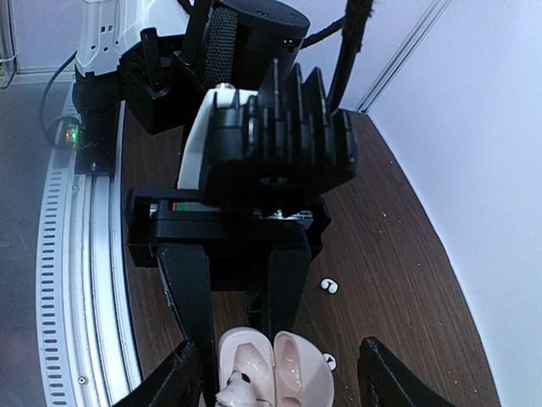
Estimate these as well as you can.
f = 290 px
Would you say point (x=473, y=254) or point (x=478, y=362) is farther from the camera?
point (x=473, y=254)

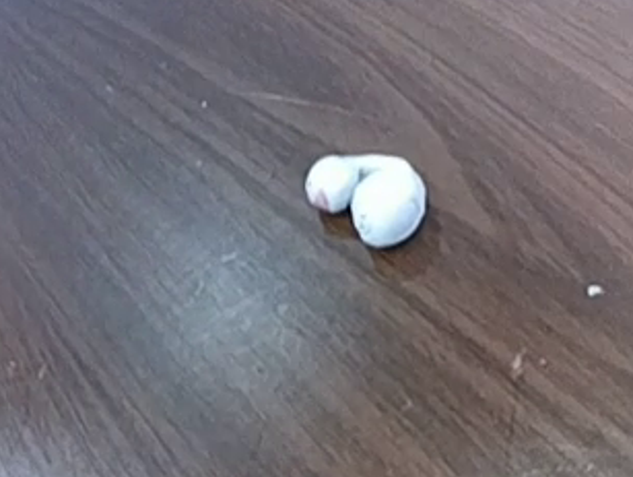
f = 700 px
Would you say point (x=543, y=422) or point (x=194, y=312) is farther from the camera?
point (x=194, y=312)

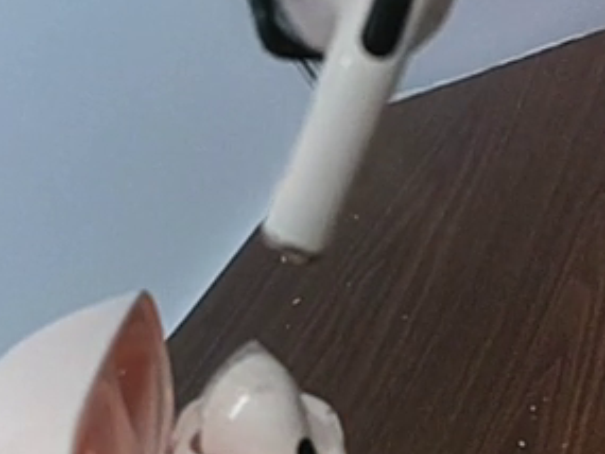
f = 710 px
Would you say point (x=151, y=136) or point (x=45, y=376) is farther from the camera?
point (x=151, y=136)

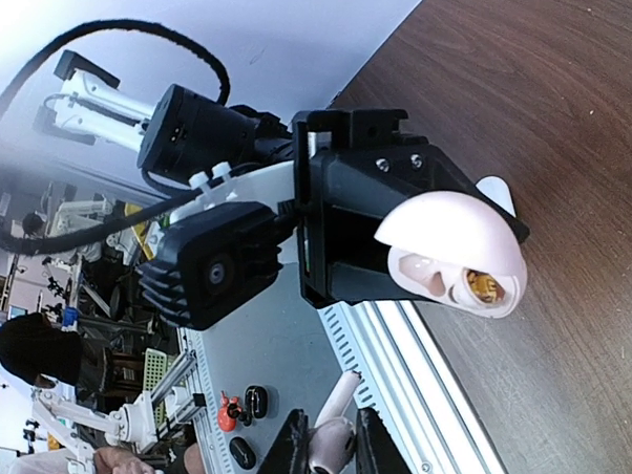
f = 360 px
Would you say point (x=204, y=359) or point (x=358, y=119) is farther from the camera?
point (x=204, y=359)

